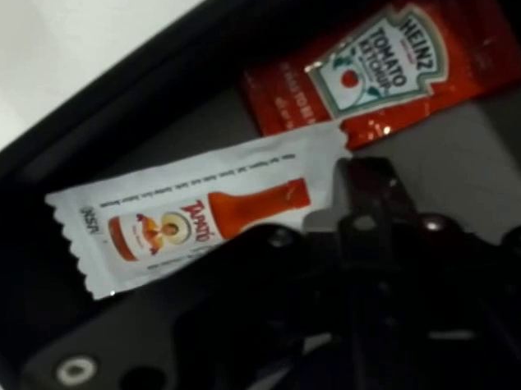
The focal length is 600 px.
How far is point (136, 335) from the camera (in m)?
0.093
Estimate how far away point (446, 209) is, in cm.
17.5
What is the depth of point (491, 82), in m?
0.159
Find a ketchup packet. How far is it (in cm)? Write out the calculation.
Position in the image: (424, 52)
Edges: (258, 123), (499, 9)
Apparent span = √((499 - 258)² + (123 - 9)²) = 267 px
Real span ≈ 7.1 cm
Depth = focal length × real span / apparent span = 600 × 7.1 / 267 = 16.0 cm
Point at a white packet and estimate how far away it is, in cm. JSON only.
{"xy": [146, 218], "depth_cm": 17.8}
